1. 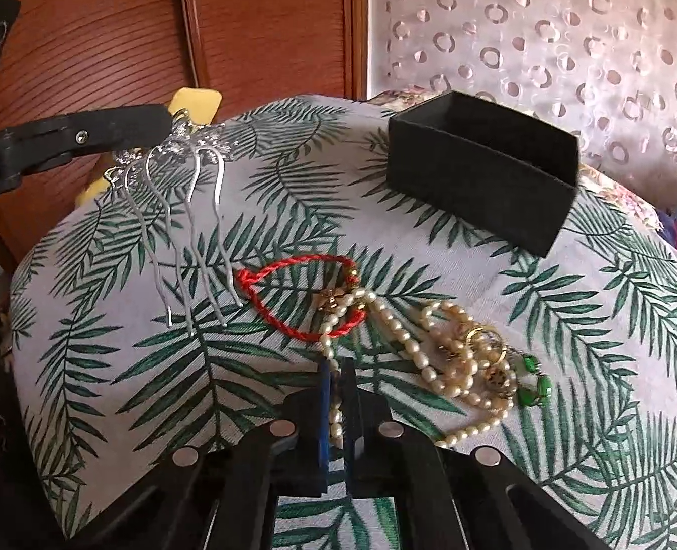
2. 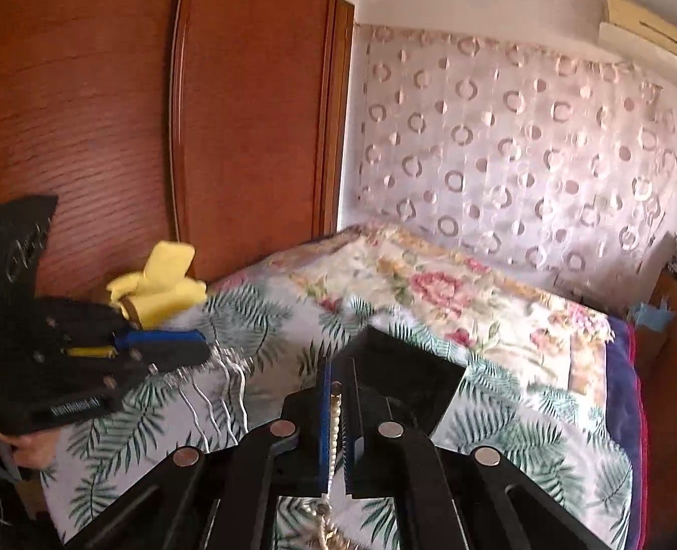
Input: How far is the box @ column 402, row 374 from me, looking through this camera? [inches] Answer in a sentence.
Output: The z-distance from the camera to the box @ column 402, row 374 is 13.7 inches.
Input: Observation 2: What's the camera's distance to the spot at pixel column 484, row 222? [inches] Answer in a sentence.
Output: The distance from the camera to the spot at pixel column 484, row 222 is 74.6 inches.
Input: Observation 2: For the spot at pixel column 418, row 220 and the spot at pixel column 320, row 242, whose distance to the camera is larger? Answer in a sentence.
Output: As for the spot at pixel column 418, row 220 and the spot at pixel column 320, row 242, the farther away is the spot at pixel column 418, row 220.
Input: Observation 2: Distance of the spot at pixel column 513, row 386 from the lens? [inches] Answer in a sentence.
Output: The spot at pixel column 513, row 386 lies at roughly 26.8 inches from the camera.
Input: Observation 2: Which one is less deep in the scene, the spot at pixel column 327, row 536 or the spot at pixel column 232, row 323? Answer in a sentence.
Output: Between the spot at pixel column 327, row 536 and the spot at pixel column 232, row 323, the lens is nearest to the spot at pixel column 327, row 536.
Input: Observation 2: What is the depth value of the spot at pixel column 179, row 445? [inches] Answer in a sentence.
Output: The spot at pixel column 179, row 445 sits 9.9 inches from the camera.
